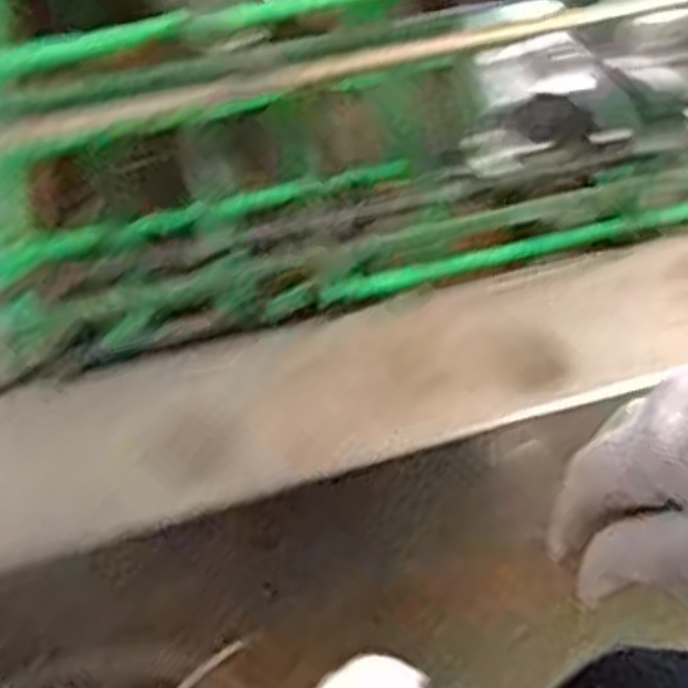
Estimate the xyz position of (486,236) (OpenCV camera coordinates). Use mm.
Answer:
(88, -66, 743)

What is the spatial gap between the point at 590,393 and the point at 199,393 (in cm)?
22.4

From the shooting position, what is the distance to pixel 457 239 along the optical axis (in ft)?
2.42

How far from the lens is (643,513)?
447 millimetres

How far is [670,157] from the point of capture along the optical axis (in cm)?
73.6

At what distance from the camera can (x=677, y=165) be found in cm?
74.0

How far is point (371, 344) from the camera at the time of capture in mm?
702

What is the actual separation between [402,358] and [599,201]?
0.16 m

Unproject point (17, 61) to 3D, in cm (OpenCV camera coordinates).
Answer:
(-19.8, -17.2, 73.5)

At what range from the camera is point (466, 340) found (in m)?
0.70

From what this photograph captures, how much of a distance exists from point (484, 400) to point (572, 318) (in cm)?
7.7

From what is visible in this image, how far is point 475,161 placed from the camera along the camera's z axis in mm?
769

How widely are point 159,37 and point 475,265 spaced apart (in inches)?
9.51

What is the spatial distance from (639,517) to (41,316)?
0.42m

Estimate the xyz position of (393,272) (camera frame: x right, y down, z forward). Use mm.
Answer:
(31, -44, 752)

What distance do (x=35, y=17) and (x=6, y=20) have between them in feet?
0.07

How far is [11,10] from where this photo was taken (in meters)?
0.85

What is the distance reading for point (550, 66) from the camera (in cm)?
72.7
